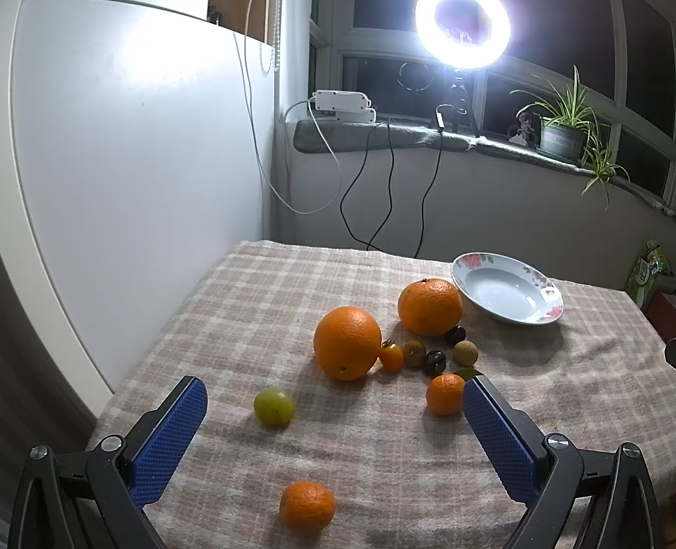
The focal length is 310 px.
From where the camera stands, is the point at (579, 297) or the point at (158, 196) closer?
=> point at (158, 196)
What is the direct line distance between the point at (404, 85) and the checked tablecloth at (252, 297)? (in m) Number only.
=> 1.348
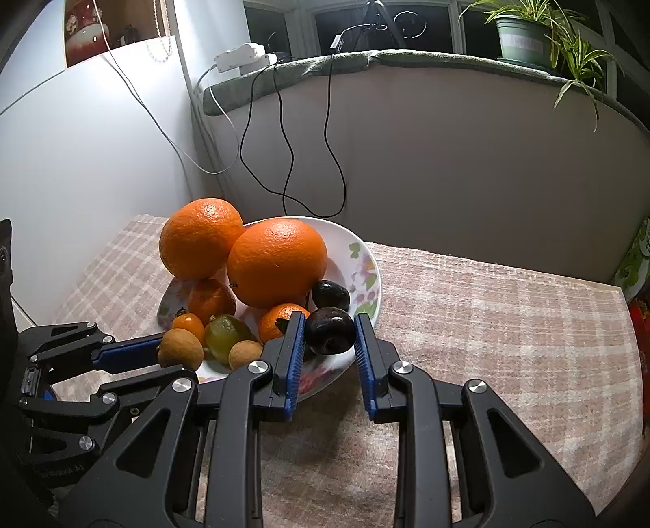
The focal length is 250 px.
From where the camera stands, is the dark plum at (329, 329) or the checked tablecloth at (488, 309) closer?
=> dark plum
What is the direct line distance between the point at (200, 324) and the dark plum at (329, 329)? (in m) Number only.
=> 0.100
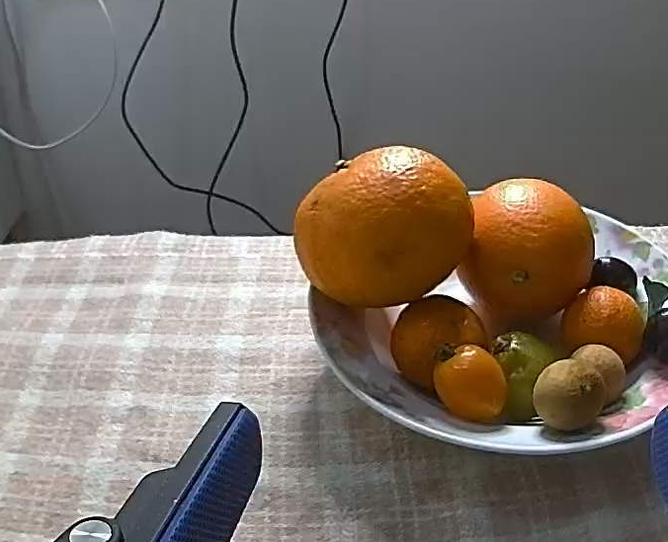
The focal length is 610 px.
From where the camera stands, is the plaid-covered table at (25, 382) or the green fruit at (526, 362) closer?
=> green fruit
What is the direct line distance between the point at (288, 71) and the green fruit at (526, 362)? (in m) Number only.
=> 0.432
